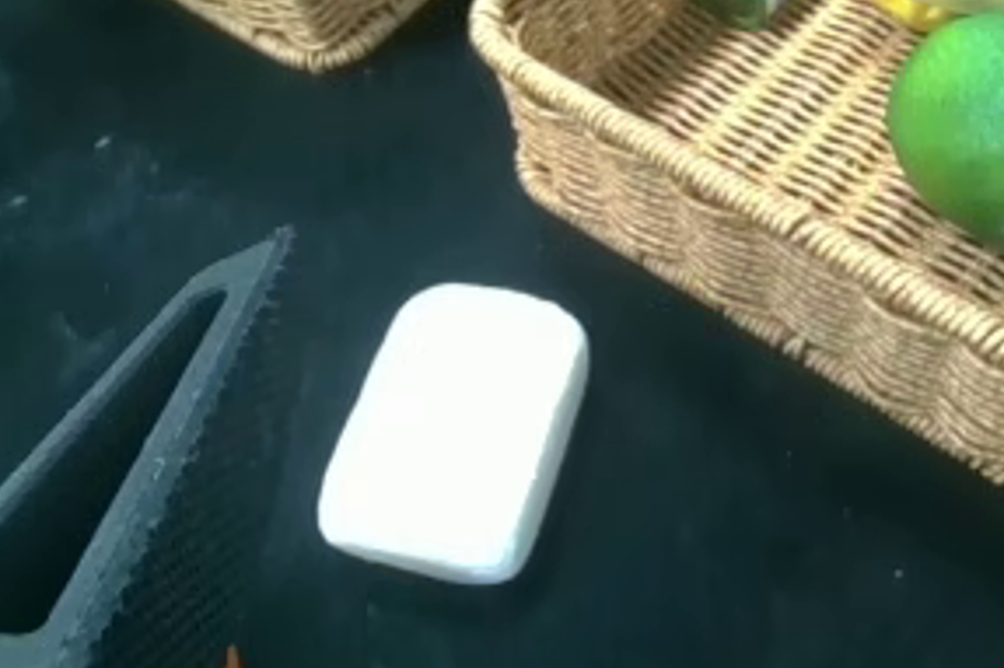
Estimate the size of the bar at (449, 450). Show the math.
Real span ~ 8.8 cm
Edges: (409, 571), (503, 289)
Apparent span = sqrt((503 - 409)**2 + (571 - 289)**2) = 297 px
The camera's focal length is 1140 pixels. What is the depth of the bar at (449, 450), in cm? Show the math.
Distance from the camera = focal length * real span / apparent span = 1140 * 8.8 / 297 = 33.8 cm
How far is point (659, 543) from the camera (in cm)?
31.9
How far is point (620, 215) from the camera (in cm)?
35.5
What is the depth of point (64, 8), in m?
0.477
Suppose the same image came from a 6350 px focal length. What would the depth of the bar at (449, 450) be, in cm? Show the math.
Distance from the camera = focal length * real span / apparent span = 6350 * 8.8 / 297 = 188.1 cm
